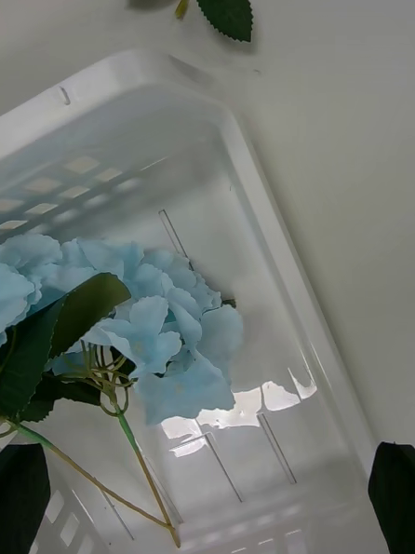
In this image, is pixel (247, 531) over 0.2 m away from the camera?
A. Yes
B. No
A
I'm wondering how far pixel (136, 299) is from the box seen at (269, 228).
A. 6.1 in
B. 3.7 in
B
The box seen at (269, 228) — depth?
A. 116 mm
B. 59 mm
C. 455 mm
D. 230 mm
D
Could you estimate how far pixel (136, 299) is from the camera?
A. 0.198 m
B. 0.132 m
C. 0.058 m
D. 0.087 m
A
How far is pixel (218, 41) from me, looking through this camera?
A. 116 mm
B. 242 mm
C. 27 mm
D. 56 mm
B
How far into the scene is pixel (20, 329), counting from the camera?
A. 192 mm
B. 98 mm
A
